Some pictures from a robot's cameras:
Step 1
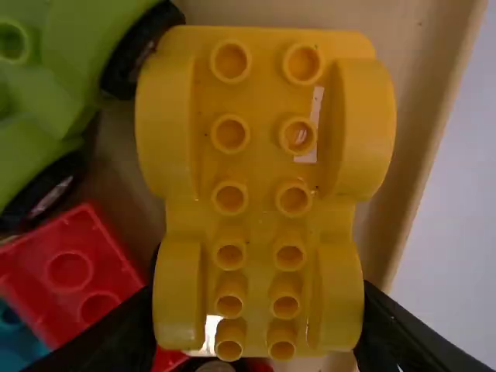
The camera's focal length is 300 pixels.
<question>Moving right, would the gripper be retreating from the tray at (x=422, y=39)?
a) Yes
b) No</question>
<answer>b</answer>
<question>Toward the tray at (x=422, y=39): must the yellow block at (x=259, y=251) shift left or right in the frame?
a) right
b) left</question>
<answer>a</answer>
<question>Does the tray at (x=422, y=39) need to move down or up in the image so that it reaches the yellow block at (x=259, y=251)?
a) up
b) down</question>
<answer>b</answer>
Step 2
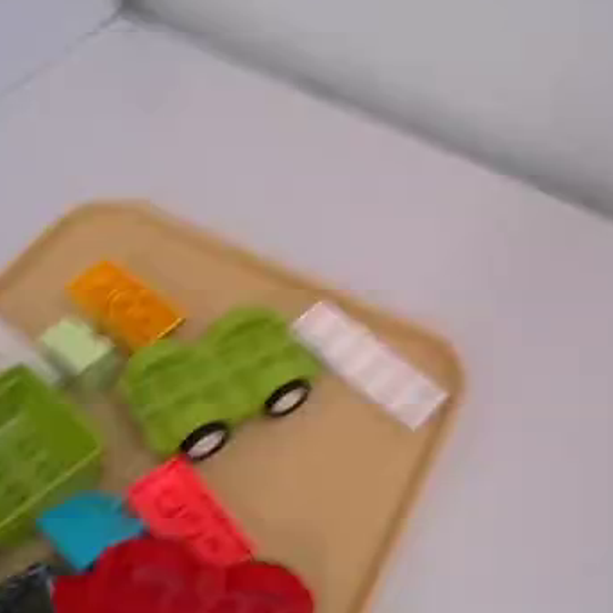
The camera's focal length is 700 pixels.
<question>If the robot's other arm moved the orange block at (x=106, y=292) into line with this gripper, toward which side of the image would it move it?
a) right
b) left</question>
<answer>a</answer>
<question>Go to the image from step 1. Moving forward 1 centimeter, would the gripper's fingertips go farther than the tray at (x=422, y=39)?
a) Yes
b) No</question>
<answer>b</answer>
